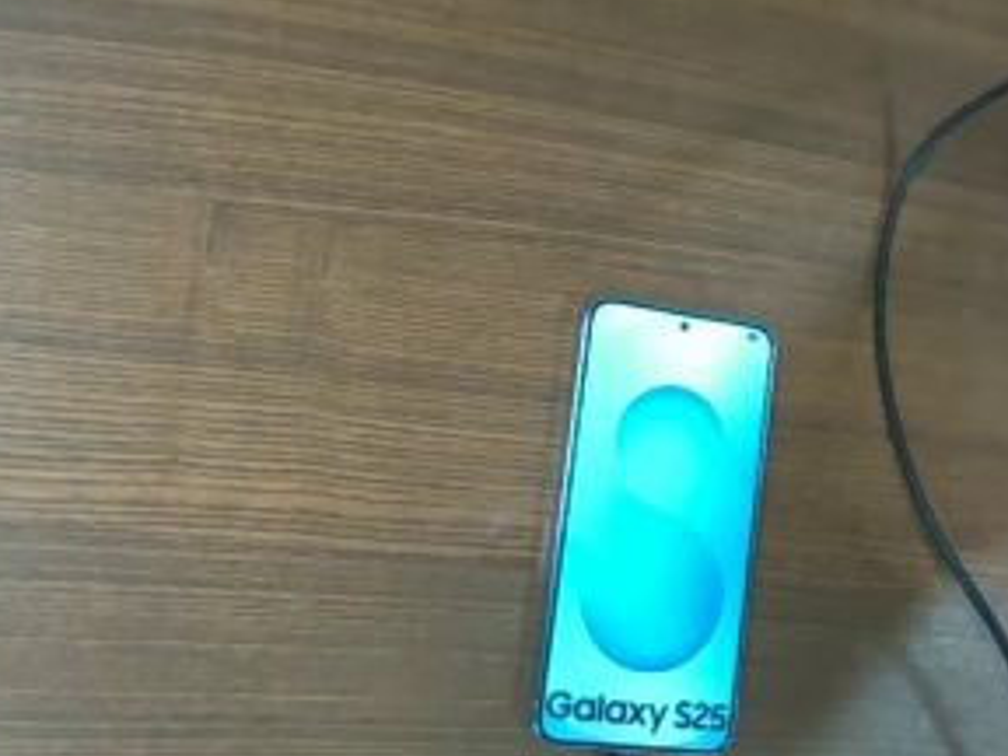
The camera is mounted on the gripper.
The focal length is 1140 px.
Query: Measuring sideways from the phone, which edge of the frame, left or right, could a ruler reach only in the longest distance?
Result: left
Query: Moving the phone which way, right or left, would make it more off-centre in the picture?
Result: right
